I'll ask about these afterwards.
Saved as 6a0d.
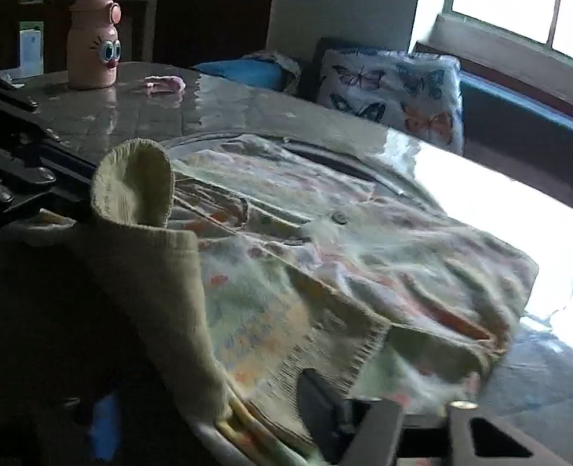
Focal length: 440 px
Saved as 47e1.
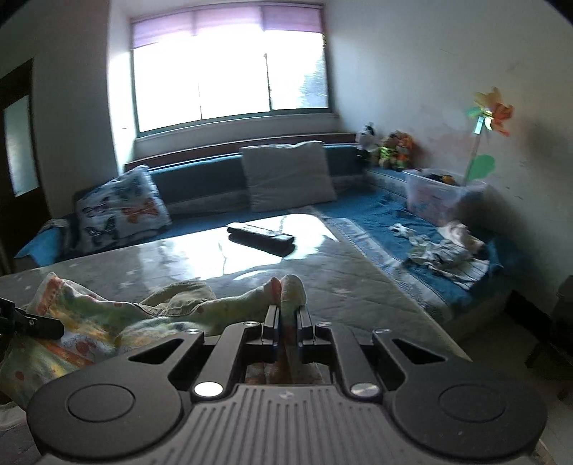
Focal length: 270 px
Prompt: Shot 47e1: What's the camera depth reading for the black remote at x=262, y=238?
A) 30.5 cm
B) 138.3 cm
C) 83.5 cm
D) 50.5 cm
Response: D

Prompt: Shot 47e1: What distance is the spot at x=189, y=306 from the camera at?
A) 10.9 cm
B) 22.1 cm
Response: B

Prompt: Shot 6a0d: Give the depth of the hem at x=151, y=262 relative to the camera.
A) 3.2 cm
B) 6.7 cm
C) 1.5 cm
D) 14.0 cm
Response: D

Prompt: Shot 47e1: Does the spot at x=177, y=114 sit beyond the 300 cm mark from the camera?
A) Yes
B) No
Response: B

